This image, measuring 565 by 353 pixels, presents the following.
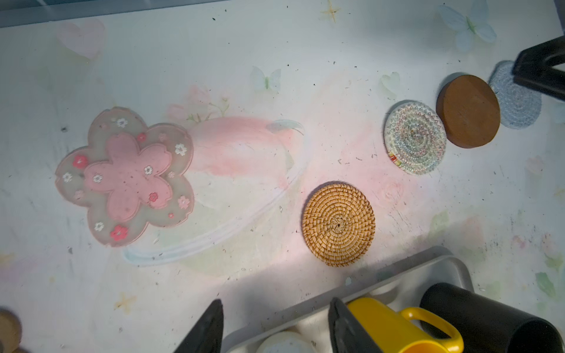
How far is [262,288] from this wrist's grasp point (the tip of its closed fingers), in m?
0.181

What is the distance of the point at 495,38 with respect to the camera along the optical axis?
343 mm

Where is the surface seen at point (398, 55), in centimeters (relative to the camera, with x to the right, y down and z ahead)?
(19.0, -19.3, 31.0)

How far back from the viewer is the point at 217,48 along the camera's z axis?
0.872ft

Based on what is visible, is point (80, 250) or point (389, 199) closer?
point (80, 250)

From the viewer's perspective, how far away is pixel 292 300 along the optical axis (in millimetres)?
265

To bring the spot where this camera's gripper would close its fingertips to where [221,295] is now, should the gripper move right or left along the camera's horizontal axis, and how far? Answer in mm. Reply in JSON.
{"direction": "left", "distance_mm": 70}

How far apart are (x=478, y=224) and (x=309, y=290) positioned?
29.7cm

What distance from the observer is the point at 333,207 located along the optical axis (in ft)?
0.912

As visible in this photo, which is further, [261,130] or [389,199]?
[389,199]

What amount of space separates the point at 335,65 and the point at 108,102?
0.304 metres

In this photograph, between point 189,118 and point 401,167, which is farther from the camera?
point 401,167

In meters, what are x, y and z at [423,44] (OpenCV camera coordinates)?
(0.237, -0.215, 0.318)

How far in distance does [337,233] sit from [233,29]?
0.299 m

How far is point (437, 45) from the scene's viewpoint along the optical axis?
1.058ft

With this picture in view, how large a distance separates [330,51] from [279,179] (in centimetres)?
19.4

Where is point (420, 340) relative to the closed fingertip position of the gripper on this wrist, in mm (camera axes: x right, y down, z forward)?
(132, 81, 85)

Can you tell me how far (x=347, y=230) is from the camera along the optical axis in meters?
0.279

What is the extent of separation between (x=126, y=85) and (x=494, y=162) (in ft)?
1.844

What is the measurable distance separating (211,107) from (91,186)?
0.547 feet

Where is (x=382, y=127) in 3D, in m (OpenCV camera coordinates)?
(0.159, -0.084, 0.299)

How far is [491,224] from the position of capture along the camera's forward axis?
323 mm

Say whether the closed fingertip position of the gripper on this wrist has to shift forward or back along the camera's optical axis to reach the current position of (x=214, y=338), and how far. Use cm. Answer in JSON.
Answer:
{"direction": "back", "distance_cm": 1.8}

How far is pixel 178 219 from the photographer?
0.247 m

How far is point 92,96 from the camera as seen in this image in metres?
0.239
